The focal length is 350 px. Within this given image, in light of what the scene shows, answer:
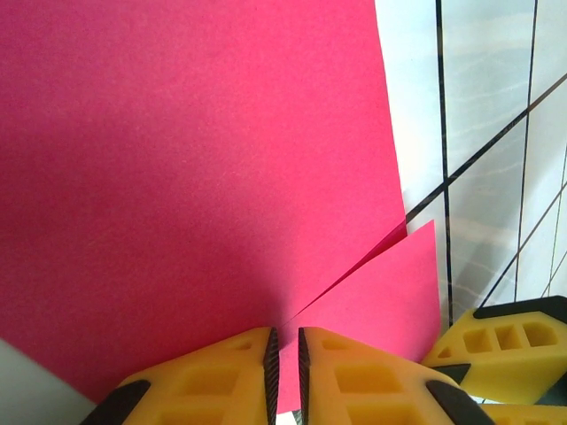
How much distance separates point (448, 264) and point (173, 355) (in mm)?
137

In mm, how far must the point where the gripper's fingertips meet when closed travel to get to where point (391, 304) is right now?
54

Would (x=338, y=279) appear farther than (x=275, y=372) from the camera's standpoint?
Yes

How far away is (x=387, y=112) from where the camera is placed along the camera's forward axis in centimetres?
10.8

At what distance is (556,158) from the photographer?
0.865 ft

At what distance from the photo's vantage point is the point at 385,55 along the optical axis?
0.103 metres

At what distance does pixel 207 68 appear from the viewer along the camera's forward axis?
6.8cm

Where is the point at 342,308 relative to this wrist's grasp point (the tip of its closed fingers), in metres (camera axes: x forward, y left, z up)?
(0.018, -0.018, 0.004)

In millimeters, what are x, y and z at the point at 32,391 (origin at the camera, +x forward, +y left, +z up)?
(59, 42, -30)

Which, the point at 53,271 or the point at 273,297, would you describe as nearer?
the point at 53,271

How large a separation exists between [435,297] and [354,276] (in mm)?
64

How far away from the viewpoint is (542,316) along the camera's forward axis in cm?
14.6

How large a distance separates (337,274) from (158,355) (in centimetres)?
5.6

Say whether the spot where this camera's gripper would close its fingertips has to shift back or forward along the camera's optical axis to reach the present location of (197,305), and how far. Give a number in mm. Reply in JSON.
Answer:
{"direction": "back", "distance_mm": 17}

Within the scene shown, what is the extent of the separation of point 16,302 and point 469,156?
16.8cm

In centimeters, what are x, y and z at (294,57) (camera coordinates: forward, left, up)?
(8.0, -0.3, 3.6)

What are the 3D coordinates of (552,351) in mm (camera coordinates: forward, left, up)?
(135, -105, -53)

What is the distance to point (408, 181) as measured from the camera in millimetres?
126

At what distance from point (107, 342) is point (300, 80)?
7.0 centimetres

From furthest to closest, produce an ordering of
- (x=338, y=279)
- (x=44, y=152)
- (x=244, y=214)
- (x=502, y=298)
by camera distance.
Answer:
1. (x=502, y=298)
2. (x=338, y=279)
3. (x=244, y=214)
4. (x=44, y=152)

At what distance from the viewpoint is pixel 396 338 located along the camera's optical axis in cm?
13.9

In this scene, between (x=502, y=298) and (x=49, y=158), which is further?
(x=502, y=298)

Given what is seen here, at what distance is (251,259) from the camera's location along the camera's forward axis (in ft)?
0.276

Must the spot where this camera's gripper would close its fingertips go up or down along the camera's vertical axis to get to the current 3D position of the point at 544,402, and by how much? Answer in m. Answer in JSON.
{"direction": "down", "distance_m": 0.051}

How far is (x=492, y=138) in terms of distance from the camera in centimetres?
17.1

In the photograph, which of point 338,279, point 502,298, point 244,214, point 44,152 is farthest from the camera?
point 502,298
